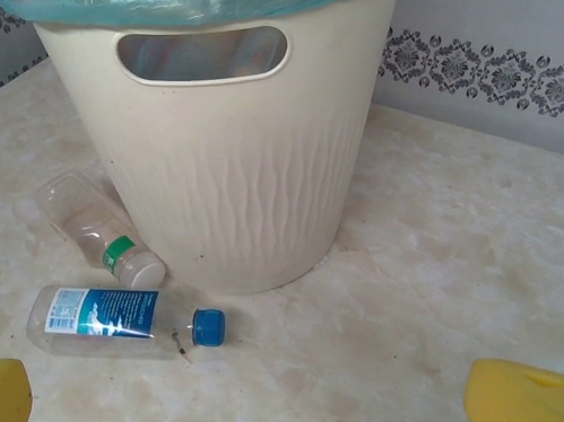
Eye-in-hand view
If I put my fingers on the right side of the bottle at (83,322), from the camera's view, are they between the bottle at (83,322) and the blue cap at (208,322)? Answer: yes
Camera's view: is rightward or leftward the way to push the blue cap at (208,322) so it ends up touching the bottle at (83,322)? Answer: leftward
